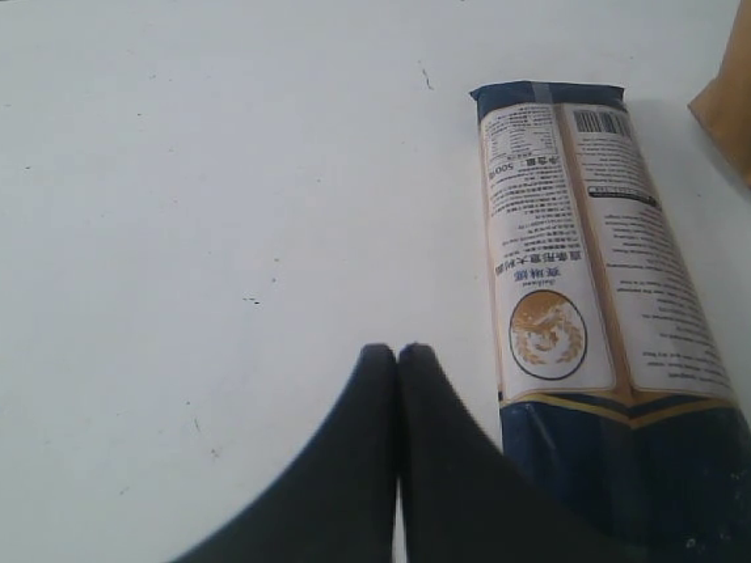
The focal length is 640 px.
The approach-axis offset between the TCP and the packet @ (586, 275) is 16 centimeters.
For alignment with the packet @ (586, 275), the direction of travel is right.
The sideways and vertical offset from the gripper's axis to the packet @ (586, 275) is 9 centimeters to the right and 5 centimeters down.
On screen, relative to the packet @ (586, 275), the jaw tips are lower.
